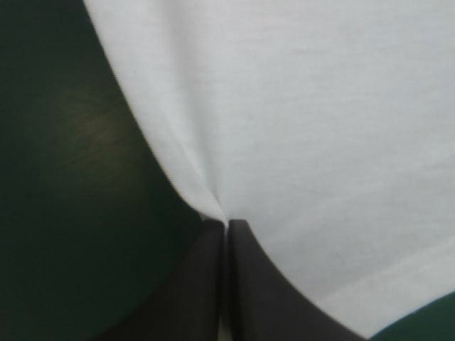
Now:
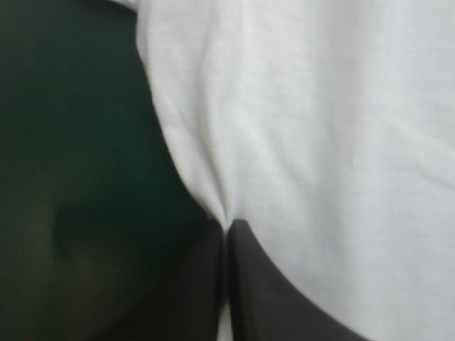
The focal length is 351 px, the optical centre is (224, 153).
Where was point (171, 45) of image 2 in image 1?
out of view
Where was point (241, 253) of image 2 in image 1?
on the gripper
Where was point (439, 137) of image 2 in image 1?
out of view
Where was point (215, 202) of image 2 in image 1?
moved
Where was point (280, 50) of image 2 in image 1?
out of view
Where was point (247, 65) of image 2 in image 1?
out of view
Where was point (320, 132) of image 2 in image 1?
out of view
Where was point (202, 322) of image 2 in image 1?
on the gripper
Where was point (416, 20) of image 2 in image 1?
out of view
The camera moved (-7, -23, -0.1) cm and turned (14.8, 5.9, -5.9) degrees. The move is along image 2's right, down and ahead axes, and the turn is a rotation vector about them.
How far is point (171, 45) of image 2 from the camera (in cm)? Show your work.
Same point in image 1: out of view, so can't triangulate
Depth ~ 12.9 cm
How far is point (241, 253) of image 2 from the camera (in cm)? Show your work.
Same point in image 1: it moves with the camera, so can't triangulate
Depth ~ 9.3 cm
